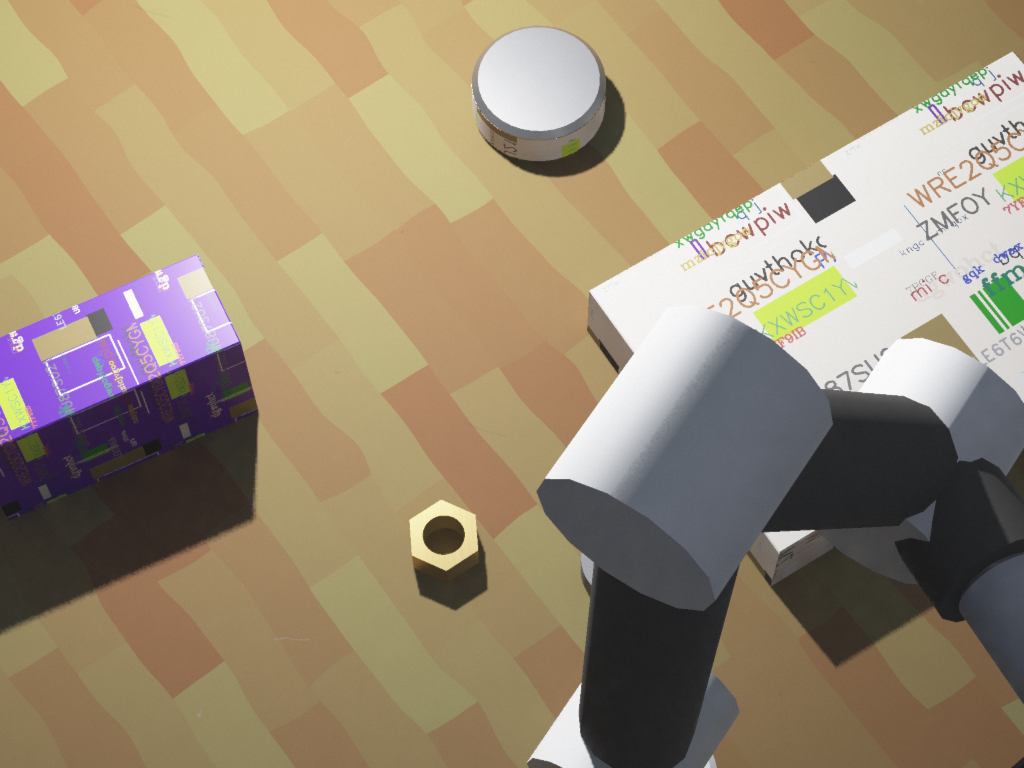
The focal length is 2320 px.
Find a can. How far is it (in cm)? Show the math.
Position in the image: (538, 93)
Edge pixels: (539, 26), (539, 161)
Size in the image = 161 − 26 = 135 px
Actual size ≈ 8.8 cm
Distance from the camera = focal length × actual size ÷ size in the image = 2320 × 8.8 ÷ 135 = 151.2 cm
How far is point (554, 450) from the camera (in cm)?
139.1
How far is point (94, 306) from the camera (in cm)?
132.7
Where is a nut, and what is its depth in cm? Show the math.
Position in the image: (437, 521)
Edge pixels: (441, 500), (447, 582)
Size in the image = √((447 − 441)² + (582 − 500)²) = 82 px
Actual size ≈ 4.8 cm
Distance from the camera = focal length × actual size ÷ size in the image = 2320 × 4.8 ÷ 82 = 135.8 cm
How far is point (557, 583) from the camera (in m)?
1.355
